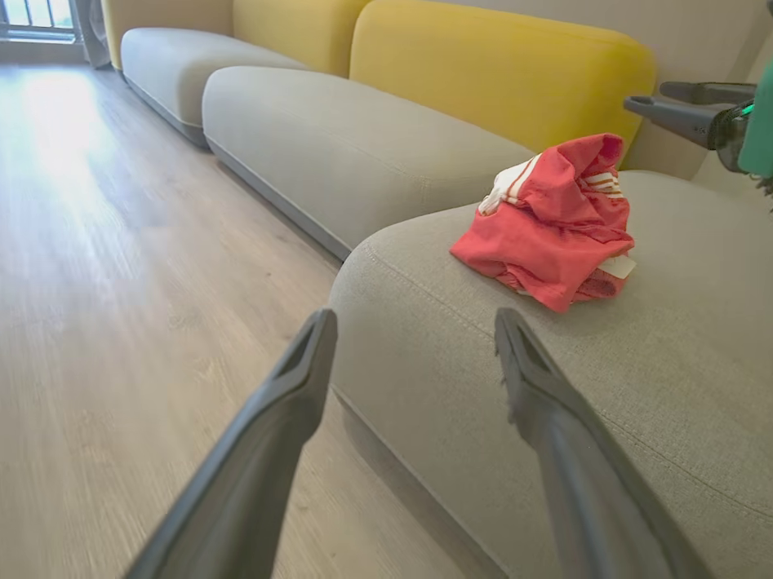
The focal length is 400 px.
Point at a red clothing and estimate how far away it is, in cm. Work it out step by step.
Location: (551, 229)
Edge pixels: (520, 293), (620, 137)
Size in the image = √((620 - 520)² + (293 - 137)²) = 185 px
Actual size ≈ 18.4 cm
Depth = focal length × actual size / size in the image = 400 × 18.4 / 185 = 39.8 cm
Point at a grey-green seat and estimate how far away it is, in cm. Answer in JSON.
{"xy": [681, 343], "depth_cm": 39.0}
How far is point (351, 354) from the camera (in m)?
0.525
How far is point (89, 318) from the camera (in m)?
0.768
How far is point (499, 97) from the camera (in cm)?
123.2
